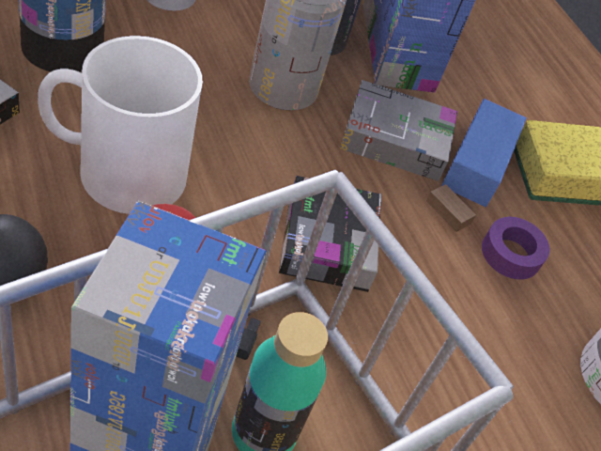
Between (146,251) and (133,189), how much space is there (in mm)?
290

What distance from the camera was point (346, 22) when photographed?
85.9cm

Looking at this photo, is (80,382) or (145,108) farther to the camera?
(145,108)

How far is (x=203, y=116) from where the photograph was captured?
2.600 feet

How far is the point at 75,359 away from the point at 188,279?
6.8 centimetres

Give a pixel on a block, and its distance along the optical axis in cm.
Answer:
(451, 208), 76.6 cm

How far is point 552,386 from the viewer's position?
0.68 metres

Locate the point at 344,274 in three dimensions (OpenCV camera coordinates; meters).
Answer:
(0.035, 0.039, 0.689)

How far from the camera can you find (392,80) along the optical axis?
86.7 cm

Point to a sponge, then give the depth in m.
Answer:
(580, 164), 0.802 m

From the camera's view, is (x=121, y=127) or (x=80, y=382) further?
(x=121, y=127)

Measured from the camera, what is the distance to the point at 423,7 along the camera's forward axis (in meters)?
0.80

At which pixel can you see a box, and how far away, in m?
[400,131], 0.793 m

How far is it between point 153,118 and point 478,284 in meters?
0.31

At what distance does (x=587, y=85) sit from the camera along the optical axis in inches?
37.29

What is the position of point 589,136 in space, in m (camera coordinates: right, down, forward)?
(0.278, -0.085, 0.831)

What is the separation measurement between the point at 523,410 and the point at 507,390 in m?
0.18

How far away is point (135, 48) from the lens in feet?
2.23

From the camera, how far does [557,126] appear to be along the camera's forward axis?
0.83 metres

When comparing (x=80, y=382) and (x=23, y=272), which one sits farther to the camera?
(x=23, y=272)
